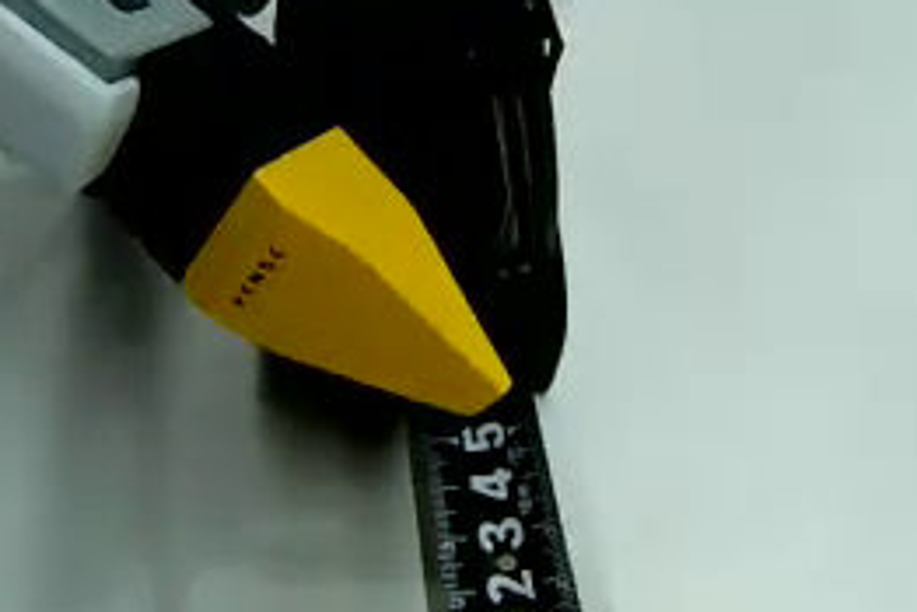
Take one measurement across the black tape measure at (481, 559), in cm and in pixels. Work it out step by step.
Actual size ≈ 2.4 cm
Edge pixels: (427, 571), (560, 542)
Apparent size = √((560 − 427)² + (571 − 542)²) = 136 px
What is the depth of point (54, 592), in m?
0.13
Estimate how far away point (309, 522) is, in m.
0.14
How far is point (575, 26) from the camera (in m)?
0.23
